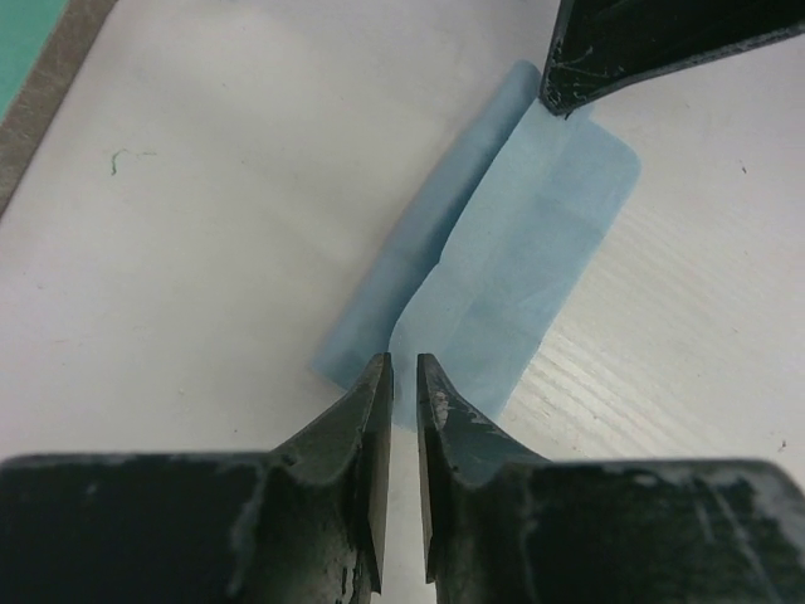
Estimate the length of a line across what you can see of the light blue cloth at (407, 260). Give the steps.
Actual size: about 14.5 cm
Edge pixels: (334, 380), (529, 63)
Apparent size = sqrt((529 - 334)^2 + (380 - 63)^2) = 372 px
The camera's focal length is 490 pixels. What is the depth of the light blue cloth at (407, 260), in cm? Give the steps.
Depth = focal length * actual size / apparent size = 490 * 14.5 / 372 = 19.1 cm
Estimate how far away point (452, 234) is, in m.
0.18
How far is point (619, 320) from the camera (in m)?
0.18
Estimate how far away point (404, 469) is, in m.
0.17
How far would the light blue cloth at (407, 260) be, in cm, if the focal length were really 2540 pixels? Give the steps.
Depth = focal length * actual size / apparent size = 2540 * 14.5 / 372 = 99.0 cm
